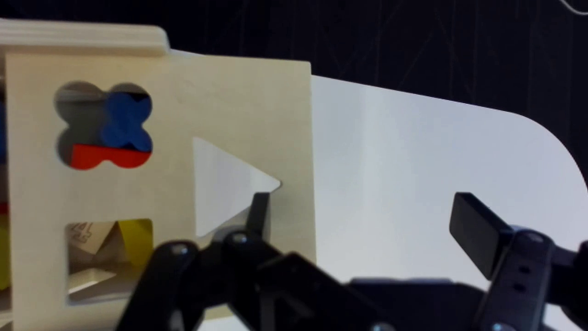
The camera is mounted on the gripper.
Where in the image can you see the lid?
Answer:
(243, 101)
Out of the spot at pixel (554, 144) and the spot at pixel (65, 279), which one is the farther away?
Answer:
The spot at pixel (554, 144).
